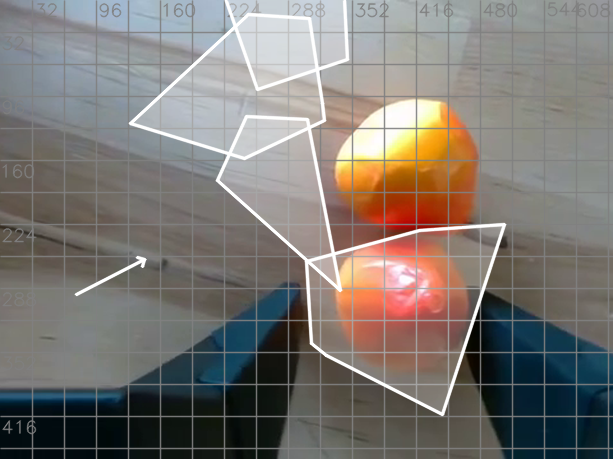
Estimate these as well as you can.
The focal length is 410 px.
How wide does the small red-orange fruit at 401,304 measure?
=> The small red-orange fruit at 401,304 is approximately 27 millimetres in width.
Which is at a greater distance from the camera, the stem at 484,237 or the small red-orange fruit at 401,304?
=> Looking at the stem at 484,237 and the small red-orange fruit at 401,304, the one further back is the stem.
